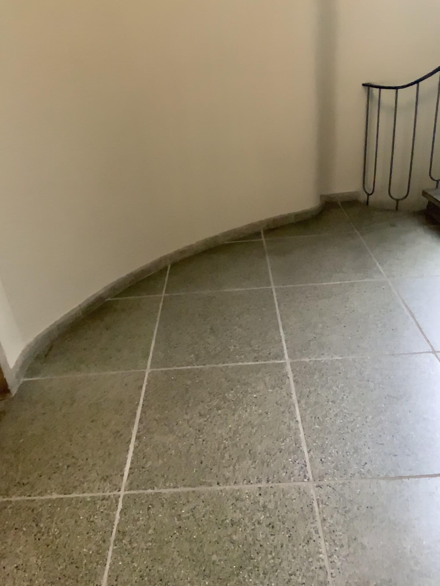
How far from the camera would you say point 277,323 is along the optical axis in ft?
8.61

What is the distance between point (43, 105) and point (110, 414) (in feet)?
4.96

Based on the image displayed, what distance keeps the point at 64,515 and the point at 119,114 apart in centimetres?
209

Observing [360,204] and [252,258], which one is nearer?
[252,258]

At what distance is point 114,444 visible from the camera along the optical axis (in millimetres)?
1949

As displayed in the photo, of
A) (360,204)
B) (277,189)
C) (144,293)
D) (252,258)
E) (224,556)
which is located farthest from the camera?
(360,204)

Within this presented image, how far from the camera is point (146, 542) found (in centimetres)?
158

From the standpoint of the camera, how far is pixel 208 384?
2.23 m

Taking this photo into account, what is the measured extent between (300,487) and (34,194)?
5.95 ft

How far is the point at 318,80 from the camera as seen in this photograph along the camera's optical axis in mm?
3643

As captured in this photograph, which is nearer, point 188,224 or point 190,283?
point 190,283

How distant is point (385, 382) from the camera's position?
2.13 m

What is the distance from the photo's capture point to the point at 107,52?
262cm

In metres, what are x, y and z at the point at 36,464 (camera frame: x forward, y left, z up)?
(1.90, 0.71, -0.69)

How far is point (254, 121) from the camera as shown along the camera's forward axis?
339 centimetres

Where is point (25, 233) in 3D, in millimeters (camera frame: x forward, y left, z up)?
(2410, 952, 261)

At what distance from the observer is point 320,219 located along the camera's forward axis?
3852mm

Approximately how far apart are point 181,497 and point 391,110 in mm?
3276

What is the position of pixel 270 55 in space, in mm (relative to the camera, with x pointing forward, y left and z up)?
(3240, -340, 1533)

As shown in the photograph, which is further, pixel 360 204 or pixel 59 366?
pixel 360 204

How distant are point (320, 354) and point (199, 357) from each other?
589 mm

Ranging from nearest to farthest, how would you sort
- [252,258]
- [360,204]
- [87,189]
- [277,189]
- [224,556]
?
[224,556], [87,189], [252,258], [277,189], [360,204]

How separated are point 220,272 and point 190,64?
1300 millimetres
